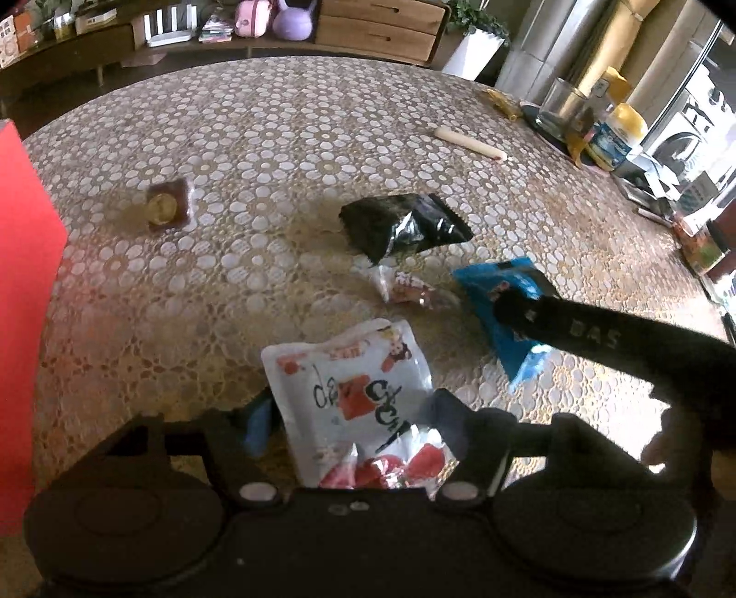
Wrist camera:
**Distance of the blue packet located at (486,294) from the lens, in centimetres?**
around 19.1 cm

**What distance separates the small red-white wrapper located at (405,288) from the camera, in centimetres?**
around 19.6 cm

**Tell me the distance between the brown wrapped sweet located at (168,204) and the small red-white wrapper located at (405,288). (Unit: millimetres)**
around 155 mm

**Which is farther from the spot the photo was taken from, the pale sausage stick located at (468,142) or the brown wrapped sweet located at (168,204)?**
the pale sausage stick

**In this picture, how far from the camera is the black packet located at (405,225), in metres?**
around 0.198 m

